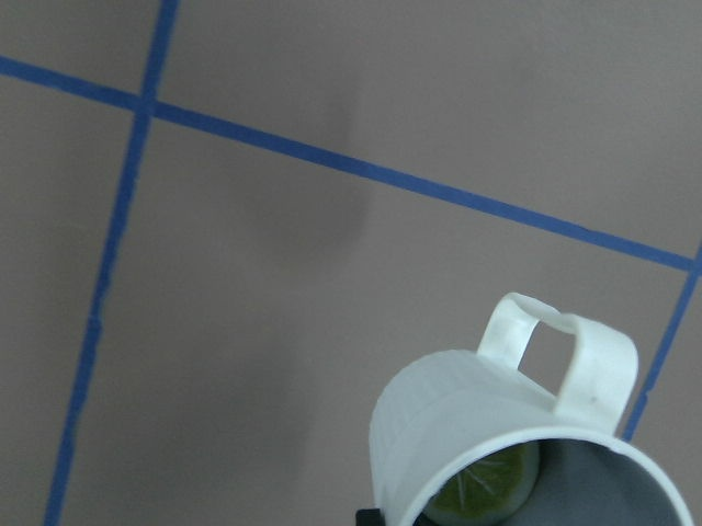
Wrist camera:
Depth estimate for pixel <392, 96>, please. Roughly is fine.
~325 millimeters.
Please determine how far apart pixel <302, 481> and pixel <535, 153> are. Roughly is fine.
~283 millimeters.
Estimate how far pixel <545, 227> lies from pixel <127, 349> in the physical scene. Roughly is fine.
~294 millimeters.
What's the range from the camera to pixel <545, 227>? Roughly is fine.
~358 millimeters.
